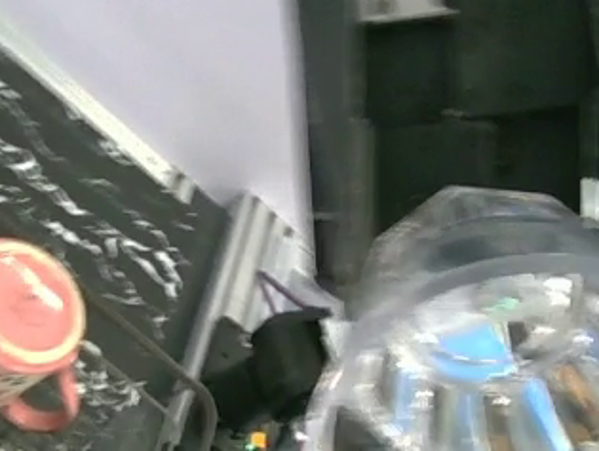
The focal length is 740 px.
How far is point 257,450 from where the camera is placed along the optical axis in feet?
2.28

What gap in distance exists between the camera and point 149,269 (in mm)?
725

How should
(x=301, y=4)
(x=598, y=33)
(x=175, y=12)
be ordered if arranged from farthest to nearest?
(x=175, y=12), (x=301, y=4), (x=598, y=33)

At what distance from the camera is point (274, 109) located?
33.71 inches

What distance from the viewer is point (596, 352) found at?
0.497ft

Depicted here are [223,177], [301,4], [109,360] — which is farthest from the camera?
[223,177]

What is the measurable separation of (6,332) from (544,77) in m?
0.30

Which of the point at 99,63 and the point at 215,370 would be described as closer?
the point at 215,370

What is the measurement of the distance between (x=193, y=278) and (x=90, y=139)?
17.6 cm

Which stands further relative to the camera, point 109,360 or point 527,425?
point 109,360

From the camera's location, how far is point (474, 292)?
5.67 inches

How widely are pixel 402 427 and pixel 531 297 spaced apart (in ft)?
0.12

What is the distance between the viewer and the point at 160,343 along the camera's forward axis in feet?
2.24

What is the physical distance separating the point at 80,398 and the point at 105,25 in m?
0.42

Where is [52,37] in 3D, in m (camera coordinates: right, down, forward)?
(-0.272, -0.205, 0.825)

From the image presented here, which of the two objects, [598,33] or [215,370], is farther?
[215,370]

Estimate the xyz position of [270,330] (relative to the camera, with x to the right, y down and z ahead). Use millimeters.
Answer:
(-24, 88, 616)

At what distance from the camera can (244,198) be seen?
0.91m

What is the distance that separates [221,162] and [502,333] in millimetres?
769

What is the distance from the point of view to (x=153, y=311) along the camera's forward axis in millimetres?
696

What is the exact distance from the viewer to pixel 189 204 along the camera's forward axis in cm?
82.7

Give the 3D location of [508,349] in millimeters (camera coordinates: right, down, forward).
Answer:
(43, 26, 155)

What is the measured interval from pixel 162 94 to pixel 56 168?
0.20 metres
